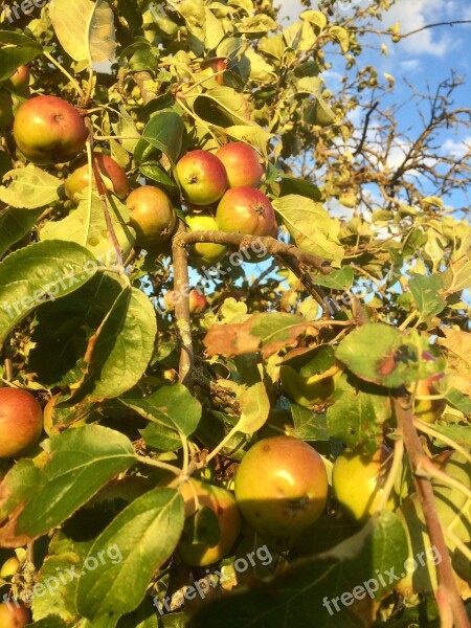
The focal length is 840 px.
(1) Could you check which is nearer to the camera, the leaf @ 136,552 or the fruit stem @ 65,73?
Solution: the leaf
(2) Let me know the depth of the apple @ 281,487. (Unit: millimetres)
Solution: about 481 millimeters
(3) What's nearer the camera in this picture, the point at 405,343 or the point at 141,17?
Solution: the point at 405,343
